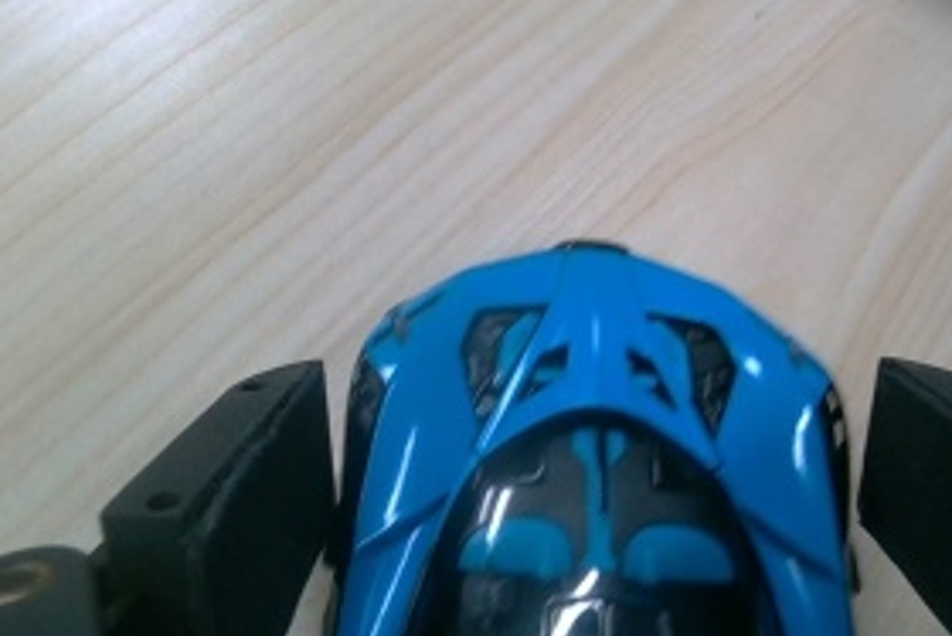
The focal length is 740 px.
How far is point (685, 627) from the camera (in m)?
0.074
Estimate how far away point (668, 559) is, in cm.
7.6
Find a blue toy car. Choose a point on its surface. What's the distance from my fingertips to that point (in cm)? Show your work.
Where the fingertips would meet: pixel (587, 407), depth ≈ 11.4 cm
Blue toy car: pixel (589, 549), depth ≈ 7.7 cm
Ahead = object depth - fingertip depth = 7.7 - 11.4 = -3.7 cm
Right of the fingertips ≈ -0.3 cm
Down from the fingertips ≈ 1.2 cm
Straight-line distance = sqrt(ahead^2 + right^2 + down^2) = sqrt((-3.7)^2 + (-0.3)^2 + 1.2^2) = 3.9 cm
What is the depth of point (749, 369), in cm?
8.6
